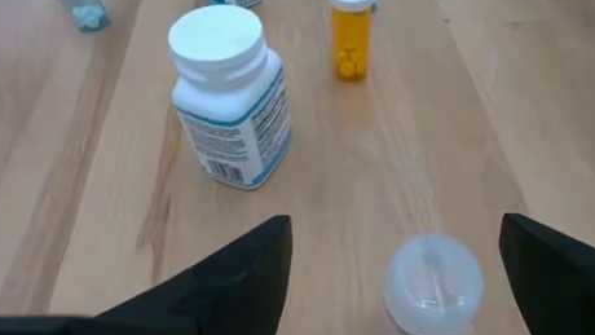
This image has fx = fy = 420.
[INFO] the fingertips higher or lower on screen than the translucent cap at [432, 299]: higher
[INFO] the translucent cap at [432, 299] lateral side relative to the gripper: right
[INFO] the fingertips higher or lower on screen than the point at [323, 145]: lower
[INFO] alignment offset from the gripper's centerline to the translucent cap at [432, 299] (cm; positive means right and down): [1.5, 3.6]
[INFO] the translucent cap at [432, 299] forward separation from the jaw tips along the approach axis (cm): 1.7
